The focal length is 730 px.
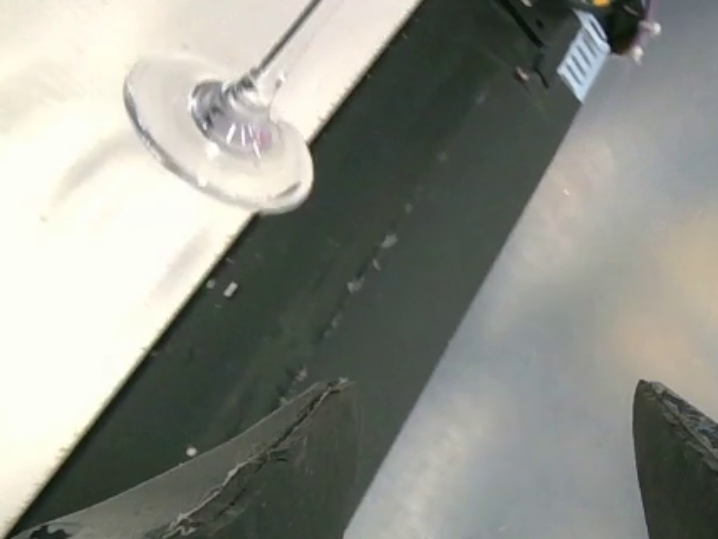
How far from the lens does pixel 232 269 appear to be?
0.36 m

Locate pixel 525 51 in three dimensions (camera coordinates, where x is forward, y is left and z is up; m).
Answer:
(0.481, -0.112, 0.145)

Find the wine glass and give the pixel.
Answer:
[220,133]

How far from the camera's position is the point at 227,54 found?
37.5 cm

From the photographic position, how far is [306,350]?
374 millimetres

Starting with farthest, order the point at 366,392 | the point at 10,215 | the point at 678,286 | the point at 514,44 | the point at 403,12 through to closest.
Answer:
the point at 678,286 → the point at 514,44 → the point at 403,12 → the point at 366,392 → the point at 10,215

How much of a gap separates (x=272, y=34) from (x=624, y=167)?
27.8cm

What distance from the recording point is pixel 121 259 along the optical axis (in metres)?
0.34

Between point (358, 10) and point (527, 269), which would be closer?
point (358, 10)

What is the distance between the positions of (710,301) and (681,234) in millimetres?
64

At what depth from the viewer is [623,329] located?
499mm

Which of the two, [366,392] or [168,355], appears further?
[366,392]

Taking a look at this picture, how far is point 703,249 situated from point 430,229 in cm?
28.0

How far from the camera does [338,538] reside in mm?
134

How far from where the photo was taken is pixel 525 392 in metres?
0.44

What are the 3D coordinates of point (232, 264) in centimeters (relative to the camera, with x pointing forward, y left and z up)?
(36.2, 5.8, 0.2)

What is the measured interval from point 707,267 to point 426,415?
0.31 m

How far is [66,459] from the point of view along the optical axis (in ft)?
1.03
